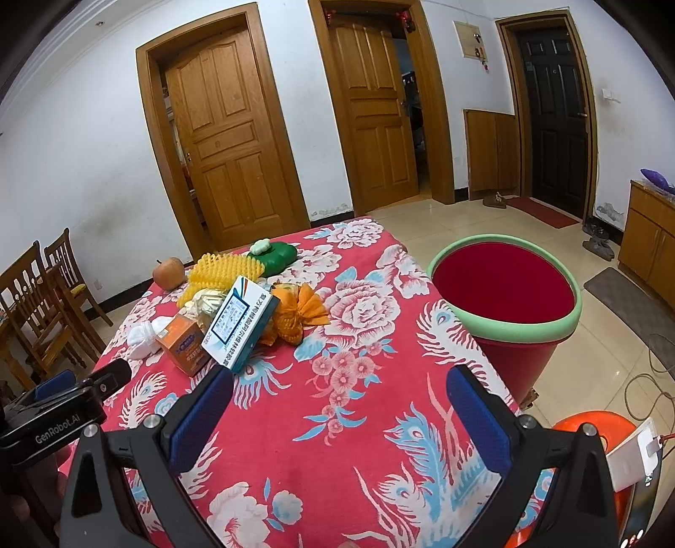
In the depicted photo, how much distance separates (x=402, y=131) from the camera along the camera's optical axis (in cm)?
207.2

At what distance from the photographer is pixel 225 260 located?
0.292 m

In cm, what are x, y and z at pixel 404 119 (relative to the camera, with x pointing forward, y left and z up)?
(202.3, -63.7, 167.0)

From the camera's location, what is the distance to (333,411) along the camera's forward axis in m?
0.193

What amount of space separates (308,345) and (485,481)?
0.206 meters

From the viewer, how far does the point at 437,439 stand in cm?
15.3

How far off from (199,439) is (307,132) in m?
1.920

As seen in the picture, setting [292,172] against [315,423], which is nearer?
[315,423]

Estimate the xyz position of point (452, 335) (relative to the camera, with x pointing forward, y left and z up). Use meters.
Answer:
(0.232, -0.111, -0.041)

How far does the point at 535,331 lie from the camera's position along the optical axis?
21.0 centimetres

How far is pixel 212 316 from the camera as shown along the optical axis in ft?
0.852

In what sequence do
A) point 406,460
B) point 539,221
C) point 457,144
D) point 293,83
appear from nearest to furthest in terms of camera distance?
point 406,460 → point 293,83 → point 539,221 → point 457,144

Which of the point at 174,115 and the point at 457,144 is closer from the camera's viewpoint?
the point at 174,115

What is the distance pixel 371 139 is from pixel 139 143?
6.256 feet

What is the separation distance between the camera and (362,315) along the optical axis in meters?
0.285

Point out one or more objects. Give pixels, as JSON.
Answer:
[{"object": "orange net", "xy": [295, 314]}, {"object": "red bin", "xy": [568, 323]}]

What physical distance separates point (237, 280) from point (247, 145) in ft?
6.414

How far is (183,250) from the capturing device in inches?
70.42
